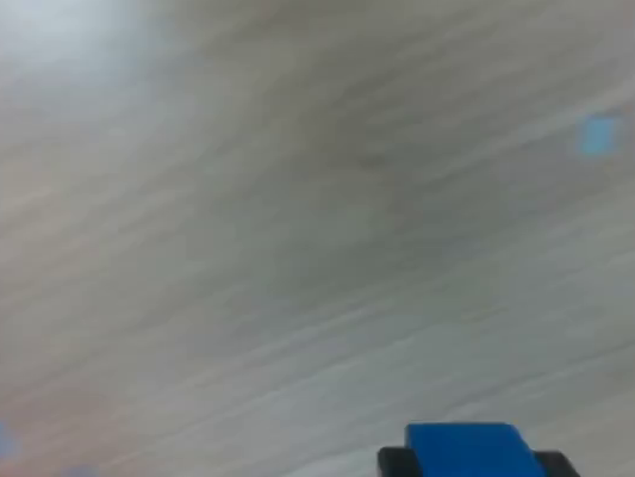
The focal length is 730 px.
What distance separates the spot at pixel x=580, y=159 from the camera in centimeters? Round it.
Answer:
roughly 28 centimetres
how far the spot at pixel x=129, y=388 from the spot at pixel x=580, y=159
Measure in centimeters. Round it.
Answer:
roughly 21 centimetres
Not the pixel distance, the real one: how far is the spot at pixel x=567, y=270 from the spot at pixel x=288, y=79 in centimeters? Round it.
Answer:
roughly 14 centimetres
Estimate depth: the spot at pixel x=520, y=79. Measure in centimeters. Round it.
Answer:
roughly 27 centimetres
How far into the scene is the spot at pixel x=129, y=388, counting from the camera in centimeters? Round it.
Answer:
roughly 32 centimetres
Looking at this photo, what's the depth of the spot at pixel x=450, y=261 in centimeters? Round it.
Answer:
roughly 30 centimetres
